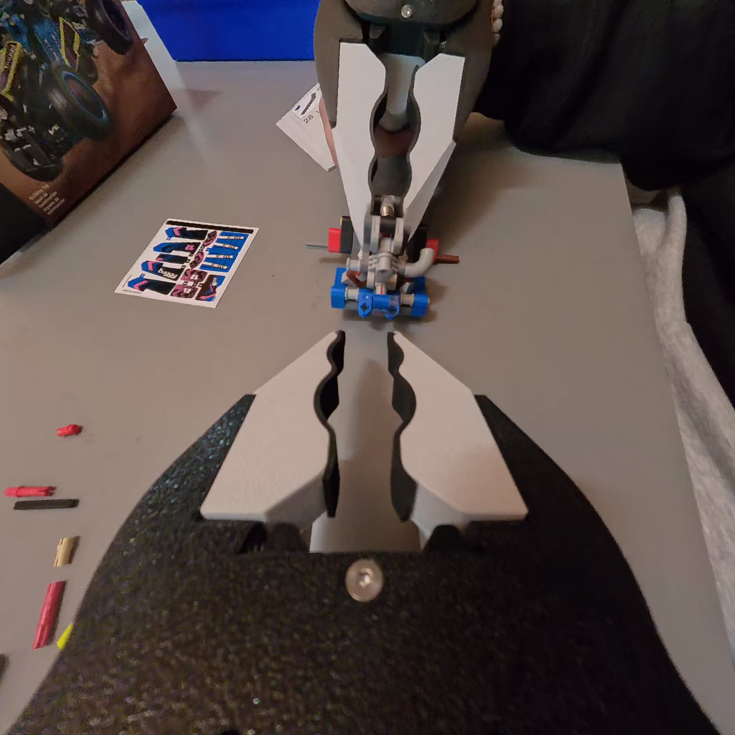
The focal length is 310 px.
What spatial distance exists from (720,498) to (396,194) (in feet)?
0.981

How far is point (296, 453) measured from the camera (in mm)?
77

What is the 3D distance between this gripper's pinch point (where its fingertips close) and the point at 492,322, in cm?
8.6

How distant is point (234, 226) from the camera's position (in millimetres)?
249

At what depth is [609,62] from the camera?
207mm

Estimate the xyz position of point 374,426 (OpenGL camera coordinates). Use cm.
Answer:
(0.4, -3.2, -16.6)

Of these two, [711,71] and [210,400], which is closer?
[210,400]

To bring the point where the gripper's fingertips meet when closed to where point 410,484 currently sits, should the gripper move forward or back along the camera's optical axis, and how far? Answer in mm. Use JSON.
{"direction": "back", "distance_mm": 82}

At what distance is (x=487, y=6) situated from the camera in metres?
0.158

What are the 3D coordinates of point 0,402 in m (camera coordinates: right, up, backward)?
(-0.230, -0.022, -0.193)

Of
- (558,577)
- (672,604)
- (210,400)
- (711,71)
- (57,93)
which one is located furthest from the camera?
(57,93)

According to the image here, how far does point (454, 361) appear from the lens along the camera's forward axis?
17.9 cm

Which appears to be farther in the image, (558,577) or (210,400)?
(210,400)

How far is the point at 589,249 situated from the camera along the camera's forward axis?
0.206 m

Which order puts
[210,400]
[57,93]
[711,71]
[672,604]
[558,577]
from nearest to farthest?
[558,577]
[672,604]
[210,400]
[711,71]
[57,93]

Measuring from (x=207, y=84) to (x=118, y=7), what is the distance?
104 mm

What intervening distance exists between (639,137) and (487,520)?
31.6 centimetres

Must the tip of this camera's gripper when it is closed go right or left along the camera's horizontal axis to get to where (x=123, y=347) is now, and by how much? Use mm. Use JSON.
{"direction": "left", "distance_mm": 162}

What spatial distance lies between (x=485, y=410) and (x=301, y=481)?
2.17 inches

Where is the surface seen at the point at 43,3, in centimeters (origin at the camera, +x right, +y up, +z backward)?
(-23.8, 26.7, -22.6)

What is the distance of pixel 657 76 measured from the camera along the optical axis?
8.09 inches

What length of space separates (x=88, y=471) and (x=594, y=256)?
33.1cm

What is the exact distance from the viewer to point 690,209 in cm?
25.7

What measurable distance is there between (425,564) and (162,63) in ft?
2.035

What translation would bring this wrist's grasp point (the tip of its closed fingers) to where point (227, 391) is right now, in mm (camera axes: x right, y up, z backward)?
(-83, -29, -31)

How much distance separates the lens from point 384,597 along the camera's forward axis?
48 millimetres

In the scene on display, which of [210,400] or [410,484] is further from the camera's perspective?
[210,400]
